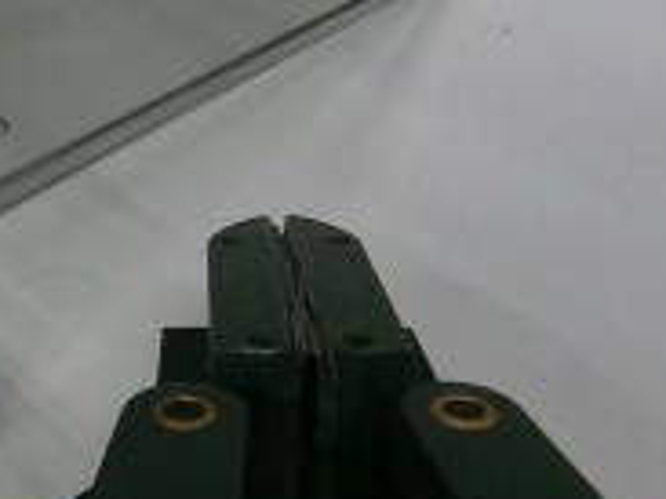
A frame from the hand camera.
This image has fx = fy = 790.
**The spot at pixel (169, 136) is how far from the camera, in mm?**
145 mm

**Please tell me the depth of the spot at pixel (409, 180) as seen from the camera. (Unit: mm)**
142 mm

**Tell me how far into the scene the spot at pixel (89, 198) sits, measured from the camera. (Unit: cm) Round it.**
14 cm

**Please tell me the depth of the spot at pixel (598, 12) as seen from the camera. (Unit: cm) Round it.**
17 cm

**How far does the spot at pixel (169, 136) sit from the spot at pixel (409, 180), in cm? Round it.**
4 cm

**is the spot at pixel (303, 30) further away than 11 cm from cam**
Yes

